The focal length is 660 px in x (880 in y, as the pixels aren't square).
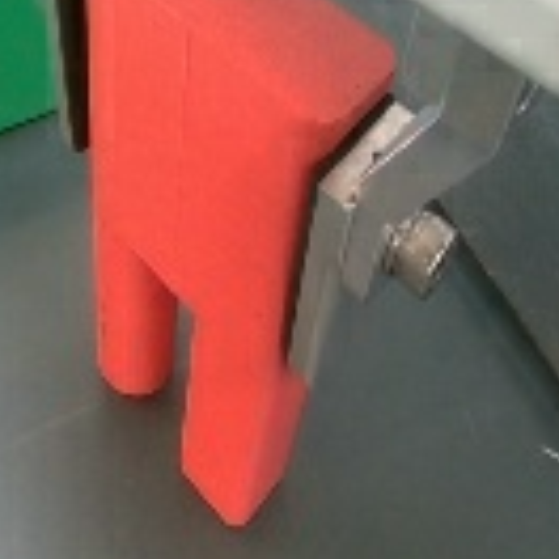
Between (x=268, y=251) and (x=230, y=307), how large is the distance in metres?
0.018

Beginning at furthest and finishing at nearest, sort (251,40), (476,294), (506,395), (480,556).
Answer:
(476,294) → (506,395) → (480,556) → (251,40)

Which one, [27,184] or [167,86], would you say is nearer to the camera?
[167,86]

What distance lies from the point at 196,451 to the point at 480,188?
128 millimetres

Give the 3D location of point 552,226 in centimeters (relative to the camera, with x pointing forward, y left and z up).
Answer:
(22.8, -8.6, 1.2)

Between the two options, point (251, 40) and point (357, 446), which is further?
point (357, 446)

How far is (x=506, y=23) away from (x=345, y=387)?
5.58 inches

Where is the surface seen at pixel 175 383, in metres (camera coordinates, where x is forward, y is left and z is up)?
(0.196, 0.031, -0.023)

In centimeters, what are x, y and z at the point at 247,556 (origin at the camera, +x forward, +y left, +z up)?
(17.4, 0.8, -5.5)

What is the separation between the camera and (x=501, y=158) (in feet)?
0.787

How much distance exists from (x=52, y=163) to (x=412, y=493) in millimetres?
148

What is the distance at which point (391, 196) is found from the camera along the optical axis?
0.109 meters

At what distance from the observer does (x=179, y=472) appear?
0.182 m

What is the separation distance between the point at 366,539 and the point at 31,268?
0.120 m

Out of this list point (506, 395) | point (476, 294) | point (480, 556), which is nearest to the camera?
point (480, 556)

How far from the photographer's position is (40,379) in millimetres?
187

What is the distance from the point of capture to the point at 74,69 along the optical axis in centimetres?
14.7

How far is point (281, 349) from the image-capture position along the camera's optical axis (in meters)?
0.137

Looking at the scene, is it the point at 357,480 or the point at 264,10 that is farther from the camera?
the point at 357,480

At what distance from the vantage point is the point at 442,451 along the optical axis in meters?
0.205

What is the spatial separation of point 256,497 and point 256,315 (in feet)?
0.173

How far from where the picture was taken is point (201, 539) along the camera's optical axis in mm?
173

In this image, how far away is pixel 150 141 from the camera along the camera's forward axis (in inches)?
5.21
